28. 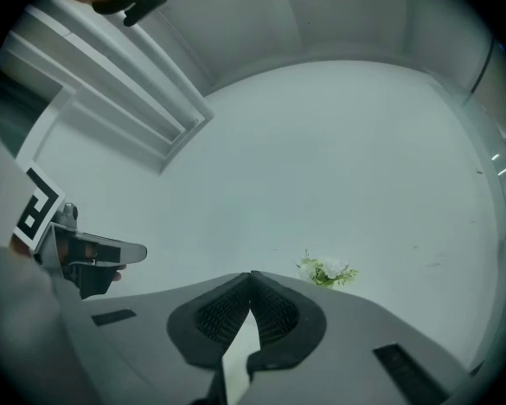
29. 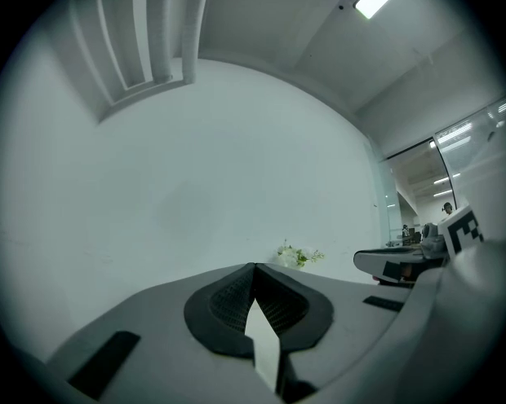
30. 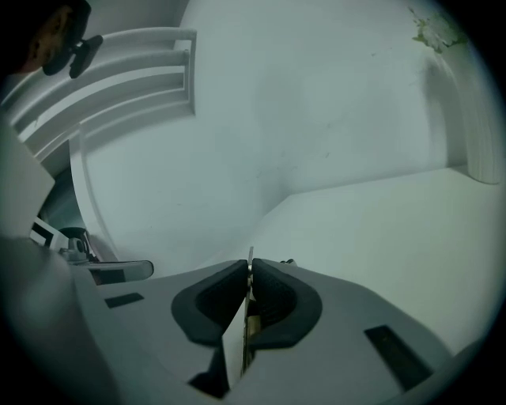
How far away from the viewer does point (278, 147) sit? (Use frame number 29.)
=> 671 mm
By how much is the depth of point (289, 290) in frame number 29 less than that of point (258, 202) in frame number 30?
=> 651 mm
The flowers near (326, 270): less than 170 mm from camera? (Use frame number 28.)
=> No
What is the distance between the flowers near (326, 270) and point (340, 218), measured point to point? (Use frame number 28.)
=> 240 mm
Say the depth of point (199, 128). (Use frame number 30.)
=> 877 mm
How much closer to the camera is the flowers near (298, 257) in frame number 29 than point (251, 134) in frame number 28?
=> 323 mm
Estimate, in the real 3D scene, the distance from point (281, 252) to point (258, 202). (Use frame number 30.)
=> 521 mm
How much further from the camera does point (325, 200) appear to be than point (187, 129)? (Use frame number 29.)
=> 163 mm
